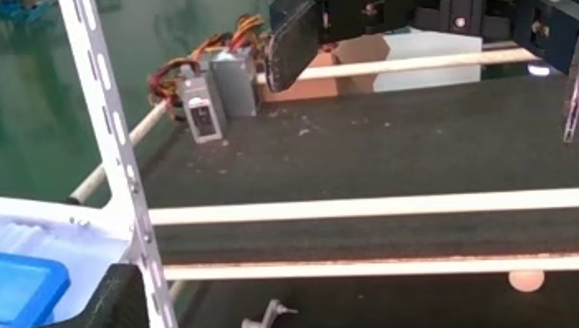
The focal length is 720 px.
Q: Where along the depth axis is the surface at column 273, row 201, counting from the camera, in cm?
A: 130 cm.
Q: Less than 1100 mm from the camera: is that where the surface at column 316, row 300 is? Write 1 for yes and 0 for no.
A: 0
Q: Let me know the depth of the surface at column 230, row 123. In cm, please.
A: 165 cm.
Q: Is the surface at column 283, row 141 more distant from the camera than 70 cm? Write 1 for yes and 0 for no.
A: 1
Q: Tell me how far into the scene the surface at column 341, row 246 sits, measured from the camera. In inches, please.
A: 46 in.
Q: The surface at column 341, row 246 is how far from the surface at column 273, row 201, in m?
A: 0.19 m.
